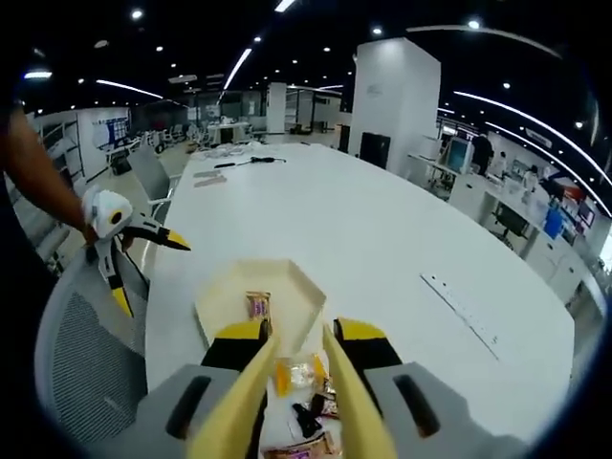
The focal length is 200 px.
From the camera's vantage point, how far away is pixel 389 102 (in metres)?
2.23

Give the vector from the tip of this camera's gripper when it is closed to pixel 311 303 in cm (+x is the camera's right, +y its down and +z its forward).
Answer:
(0.4, 6.7, 20.3)

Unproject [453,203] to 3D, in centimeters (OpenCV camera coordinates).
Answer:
(169.9, -32.9, 178.9)

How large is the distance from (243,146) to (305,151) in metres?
0.47

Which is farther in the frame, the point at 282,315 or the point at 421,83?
the point at 421,83

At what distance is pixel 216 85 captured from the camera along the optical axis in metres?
4.87

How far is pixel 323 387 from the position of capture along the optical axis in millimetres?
209

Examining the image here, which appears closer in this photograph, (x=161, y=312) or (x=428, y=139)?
(x=161, y=312)

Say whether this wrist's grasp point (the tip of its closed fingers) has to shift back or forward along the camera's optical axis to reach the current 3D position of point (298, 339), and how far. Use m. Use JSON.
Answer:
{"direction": "forward", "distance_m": 0.145}

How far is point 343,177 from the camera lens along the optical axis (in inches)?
37.65

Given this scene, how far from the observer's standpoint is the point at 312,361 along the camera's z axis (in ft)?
0.76

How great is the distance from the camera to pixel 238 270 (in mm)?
375

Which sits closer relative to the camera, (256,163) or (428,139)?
(256,163)

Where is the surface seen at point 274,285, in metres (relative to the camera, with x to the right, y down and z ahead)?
(-0.052, 0.099, 0.367)

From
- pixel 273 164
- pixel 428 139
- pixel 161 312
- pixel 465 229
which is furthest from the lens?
pixel 428 139

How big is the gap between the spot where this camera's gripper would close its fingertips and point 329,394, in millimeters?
175

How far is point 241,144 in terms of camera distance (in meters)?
1.43

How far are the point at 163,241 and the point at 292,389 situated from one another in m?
0.31

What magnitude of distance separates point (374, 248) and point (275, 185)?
491 millimetres

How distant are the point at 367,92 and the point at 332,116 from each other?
362.0 centimetres

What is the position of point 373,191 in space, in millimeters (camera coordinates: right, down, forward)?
(308, -177, 830)

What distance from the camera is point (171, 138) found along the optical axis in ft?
16.60

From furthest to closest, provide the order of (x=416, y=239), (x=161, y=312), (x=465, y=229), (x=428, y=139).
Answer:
1. (x=428, y=139)
2. (x=465, y=229)
3. (x=416, y=239)
4. (x=161, y=312)

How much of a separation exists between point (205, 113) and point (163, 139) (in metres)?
1.59

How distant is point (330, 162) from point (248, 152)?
1.931 feet

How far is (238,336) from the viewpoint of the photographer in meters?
0.08

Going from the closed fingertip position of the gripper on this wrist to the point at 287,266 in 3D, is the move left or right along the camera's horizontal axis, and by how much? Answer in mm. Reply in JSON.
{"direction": "left", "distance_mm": 41}
